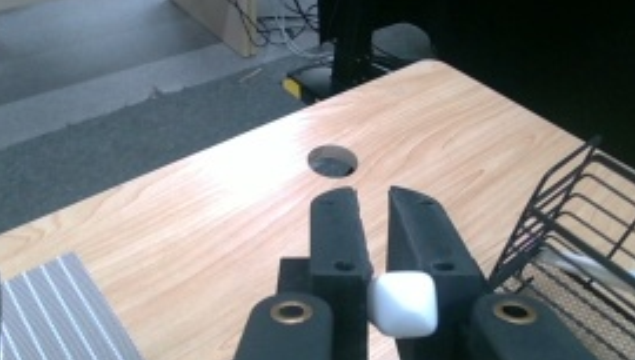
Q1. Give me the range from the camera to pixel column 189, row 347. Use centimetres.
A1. 34.1 centimetres.

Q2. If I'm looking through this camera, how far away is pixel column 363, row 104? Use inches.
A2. 22.8 inches.

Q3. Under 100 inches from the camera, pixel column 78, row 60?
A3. Yes.

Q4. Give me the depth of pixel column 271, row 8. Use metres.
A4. 2.100 metres.

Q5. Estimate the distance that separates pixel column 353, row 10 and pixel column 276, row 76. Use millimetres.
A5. 361 millimetres.

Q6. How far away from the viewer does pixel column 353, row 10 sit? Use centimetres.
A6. 152.0 centimetres.

